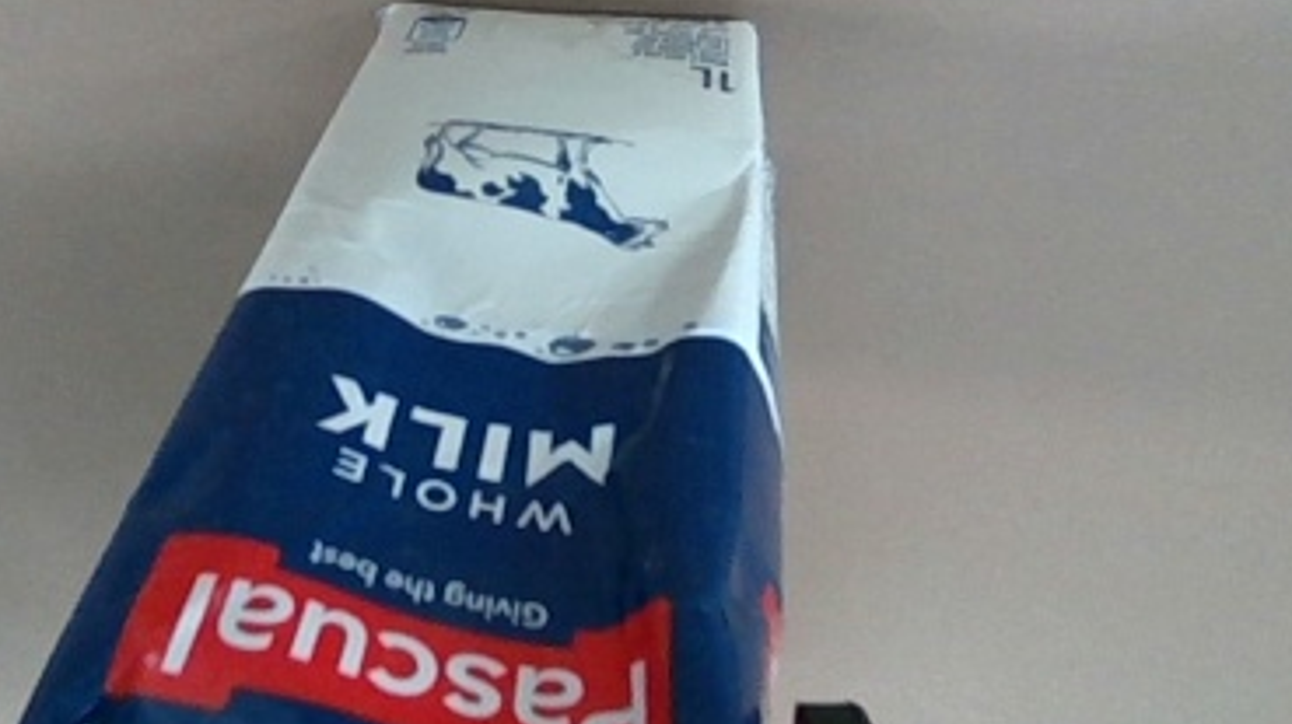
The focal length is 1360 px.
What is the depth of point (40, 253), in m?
0.31
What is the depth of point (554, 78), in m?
0.24
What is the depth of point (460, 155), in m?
0.22
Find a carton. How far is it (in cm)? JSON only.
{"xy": [477, 547], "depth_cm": 14.7}
